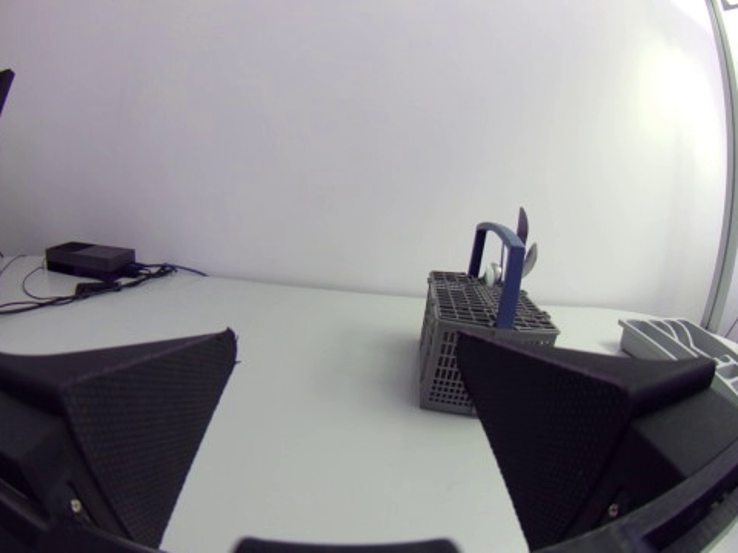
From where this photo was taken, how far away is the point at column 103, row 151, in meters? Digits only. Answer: 0.679
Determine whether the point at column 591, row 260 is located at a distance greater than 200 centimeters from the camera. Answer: No.
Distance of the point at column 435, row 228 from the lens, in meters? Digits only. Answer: 0.789
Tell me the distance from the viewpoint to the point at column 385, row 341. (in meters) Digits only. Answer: 0.569
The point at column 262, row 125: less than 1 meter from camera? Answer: Yes.
